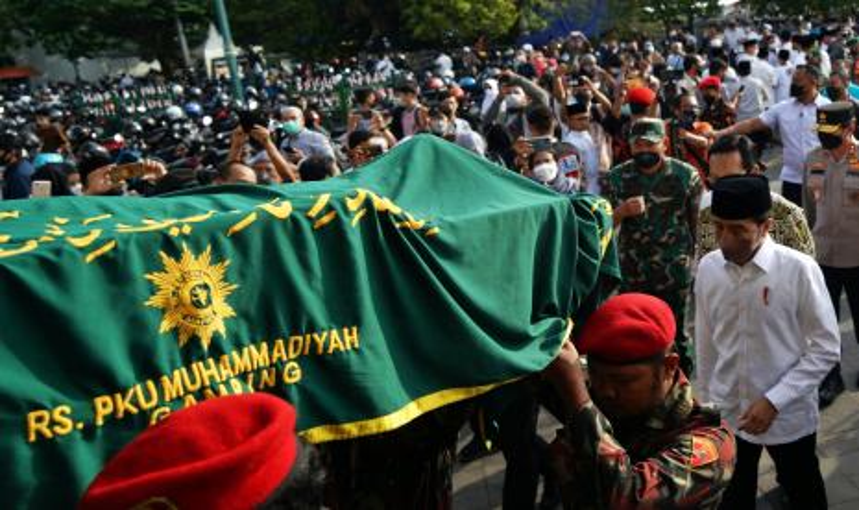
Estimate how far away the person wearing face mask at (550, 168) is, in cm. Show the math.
Edges: (538, 148), (574, 193)
Real span ≈ 35.6 cm
Span in pixels = √((574 − 538)² + (193 − 148)²) = 58 px
Focal length ≈ 840 px
Depth = focal length × real span / span in pixels = 840 × 35.6 / 58 = 515.6 cm
